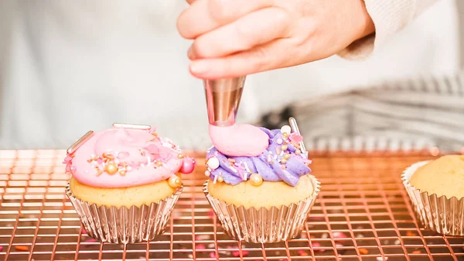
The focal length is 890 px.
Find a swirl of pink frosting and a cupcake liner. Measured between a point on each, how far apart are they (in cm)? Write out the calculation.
Swirl of pink frosting: at (125, 158), depth ≈ 51.6 cm
Cupcake liner: at (124, 220), depth ≈ 52.3 cm
Gap across the image ≈ 3.7 cm
Depth gap = 52.3 − 51.6 = 0.7 cm
Straight-line distance = √(gap across the image² + depth gap²) = √(3.7² + 0.7²) = 3.8 cm
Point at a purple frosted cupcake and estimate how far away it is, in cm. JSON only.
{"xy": [263, 189], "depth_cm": 52.1}
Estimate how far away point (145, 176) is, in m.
0.517
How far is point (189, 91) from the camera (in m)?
0.690
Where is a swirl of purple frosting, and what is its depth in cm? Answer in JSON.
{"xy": [264, 162], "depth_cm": 52.2}
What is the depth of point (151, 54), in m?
0.675
